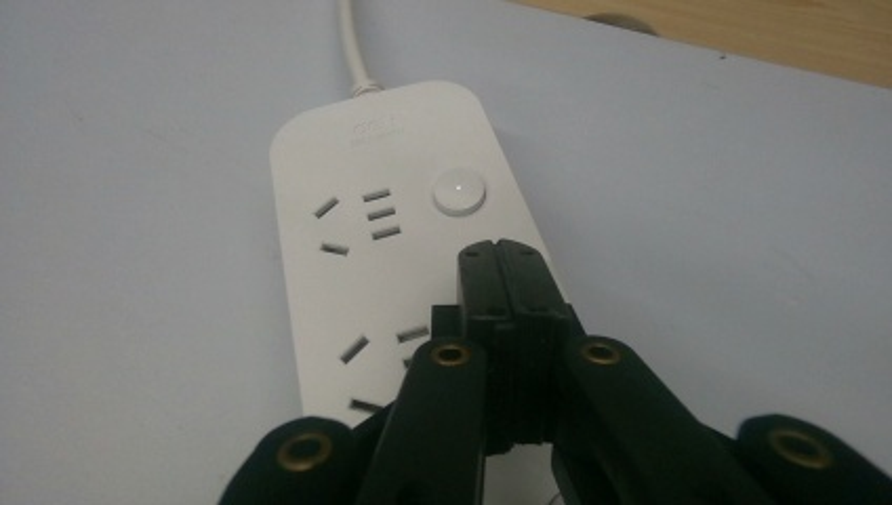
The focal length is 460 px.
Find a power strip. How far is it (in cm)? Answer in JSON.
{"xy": [369, 243], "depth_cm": 12.0}
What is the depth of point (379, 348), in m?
0.106
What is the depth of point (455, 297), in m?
0.109
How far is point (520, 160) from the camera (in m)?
0.168
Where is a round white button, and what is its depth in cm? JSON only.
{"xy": [459, 192], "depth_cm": 12.4}
